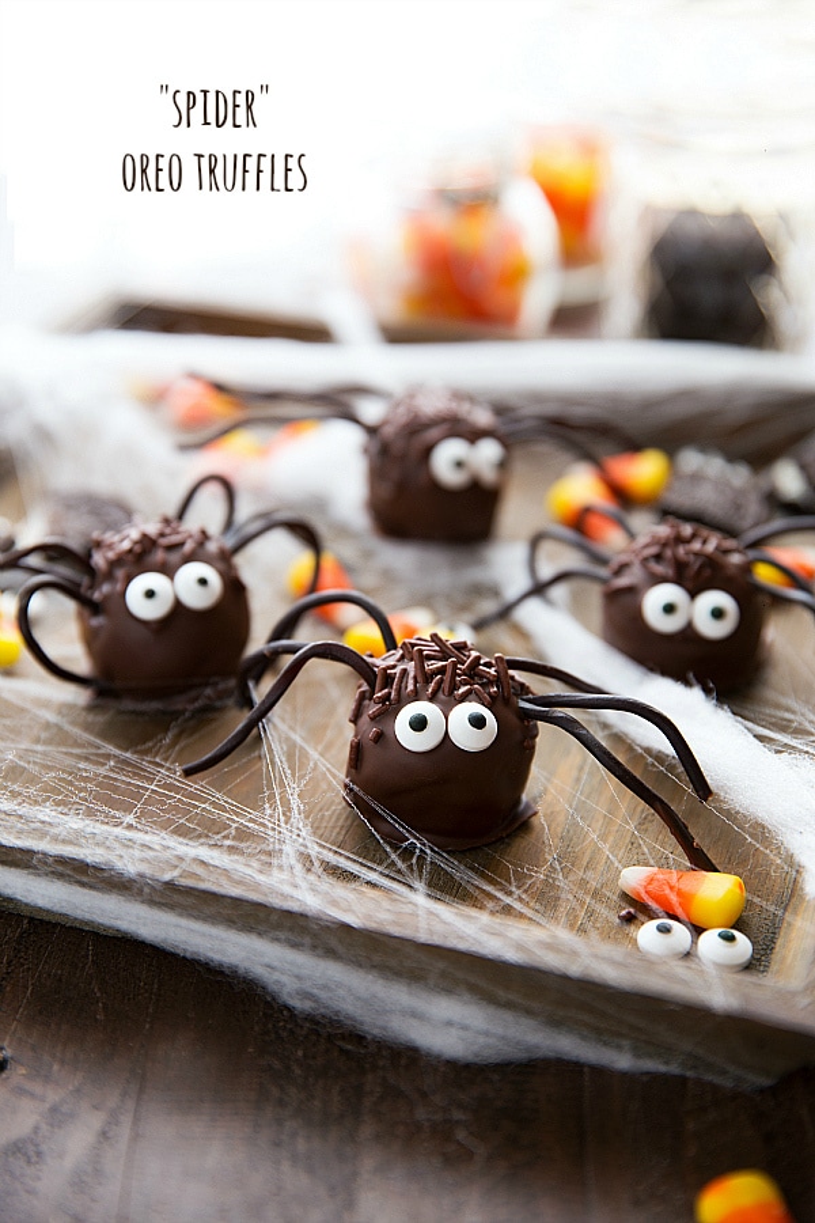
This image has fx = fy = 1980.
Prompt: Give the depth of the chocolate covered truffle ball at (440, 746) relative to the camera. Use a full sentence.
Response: The distance from the camera to the chocolate covered truffle ball at (440, 746) is 0.336 m.

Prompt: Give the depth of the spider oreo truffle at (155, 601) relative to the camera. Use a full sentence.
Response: The picture puts the spider oreo truffle at (155, 601) at a depth of 0.371 m.

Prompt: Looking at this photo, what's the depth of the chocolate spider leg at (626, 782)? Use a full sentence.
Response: From where the picture was taken, the chocolate spider leg at (626, 782) is about 0.341 m away.

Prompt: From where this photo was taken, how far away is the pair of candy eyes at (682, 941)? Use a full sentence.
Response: Seen from the camera, the pair of candy eyes at (682, 941) lies at a depth of 0.329 m.

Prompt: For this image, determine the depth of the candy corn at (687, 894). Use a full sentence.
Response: In this image, the depth of the candy corn at (687, 894) is roughly 0.336 m.

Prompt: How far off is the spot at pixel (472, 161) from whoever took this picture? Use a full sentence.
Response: The depth of the spot at pixel (472, 161) is 0.526 m.

